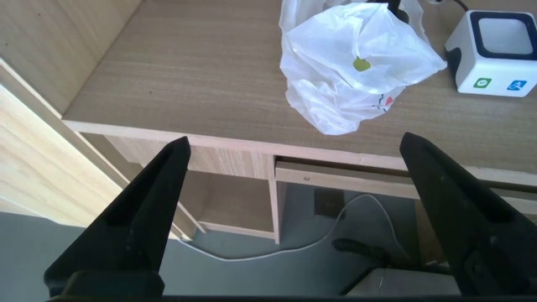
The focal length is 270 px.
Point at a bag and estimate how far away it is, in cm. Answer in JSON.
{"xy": [357, 54], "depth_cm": 30.7}
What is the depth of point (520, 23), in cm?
37.7
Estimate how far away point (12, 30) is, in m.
0.32
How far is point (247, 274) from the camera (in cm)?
91.4
